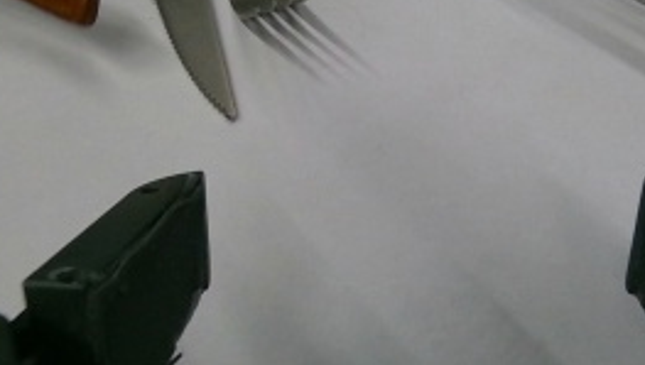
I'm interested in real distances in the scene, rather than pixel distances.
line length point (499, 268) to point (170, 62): 13 centimetres
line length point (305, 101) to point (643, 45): 11 centimetres
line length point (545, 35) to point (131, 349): 16 centimetres
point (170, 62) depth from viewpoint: 18 centimetres
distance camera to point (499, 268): 13 centimetres
